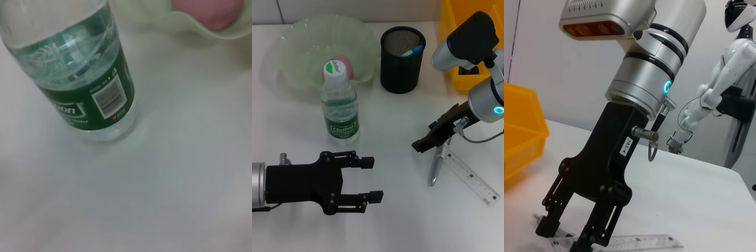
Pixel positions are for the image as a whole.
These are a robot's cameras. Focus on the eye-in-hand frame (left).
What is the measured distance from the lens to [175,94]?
26.5 cm

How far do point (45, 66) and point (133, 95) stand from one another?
7.9 centimetres

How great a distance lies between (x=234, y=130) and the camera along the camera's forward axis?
0.788ft

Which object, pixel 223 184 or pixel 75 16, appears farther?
pixel 223 184

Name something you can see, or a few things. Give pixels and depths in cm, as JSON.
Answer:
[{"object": "bottle", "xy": [87, 79], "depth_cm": 18.0}, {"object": "plate", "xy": [189, 27], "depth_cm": 25.6}]

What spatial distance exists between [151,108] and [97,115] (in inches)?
2.59

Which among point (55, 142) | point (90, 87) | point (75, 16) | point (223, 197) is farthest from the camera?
point (55, 142)

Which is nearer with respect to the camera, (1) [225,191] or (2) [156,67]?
(1) [225,191]

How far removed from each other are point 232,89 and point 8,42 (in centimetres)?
17.2

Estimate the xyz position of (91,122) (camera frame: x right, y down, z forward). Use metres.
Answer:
(-0.023, -0.002, 0.218)

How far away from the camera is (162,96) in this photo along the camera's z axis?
26.6 cm

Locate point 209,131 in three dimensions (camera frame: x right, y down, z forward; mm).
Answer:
(64, 5, 244)

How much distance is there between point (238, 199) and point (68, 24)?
157 millimetres

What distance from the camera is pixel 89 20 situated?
16.0 centimetres

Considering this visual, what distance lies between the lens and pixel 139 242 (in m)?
0.217

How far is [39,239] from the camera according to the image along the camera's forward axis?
0.232 metres

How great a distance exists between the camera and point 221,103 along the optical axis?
253 mm

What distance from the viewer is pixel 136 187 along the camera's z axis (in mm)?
235
